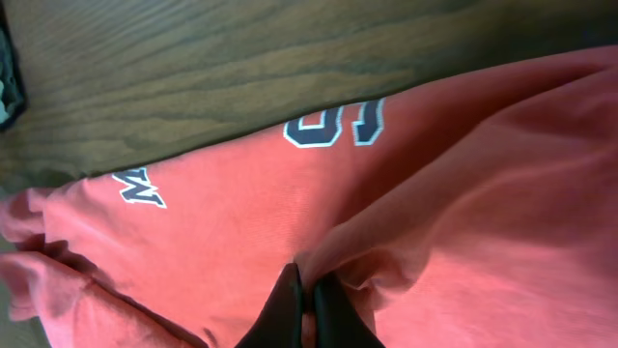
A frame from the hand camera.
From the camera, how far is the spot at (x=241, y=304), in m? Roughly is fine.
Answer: Roughly 0.18 m.
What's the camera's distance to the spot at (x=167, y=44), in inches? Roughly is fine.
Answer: Roughly 8 in.
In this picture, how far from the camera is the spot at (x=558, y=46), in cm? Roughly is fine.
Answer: Roughly 11 cm.
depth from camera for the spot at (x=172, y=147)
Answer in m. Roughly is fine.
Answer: Roughly 0.21 m.
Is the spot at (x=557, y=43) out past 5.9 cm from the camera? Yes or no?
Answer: Yes.
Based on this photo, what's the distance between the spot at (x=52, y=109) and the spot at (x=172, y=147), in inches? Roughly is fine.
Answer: Roughly 7 in.
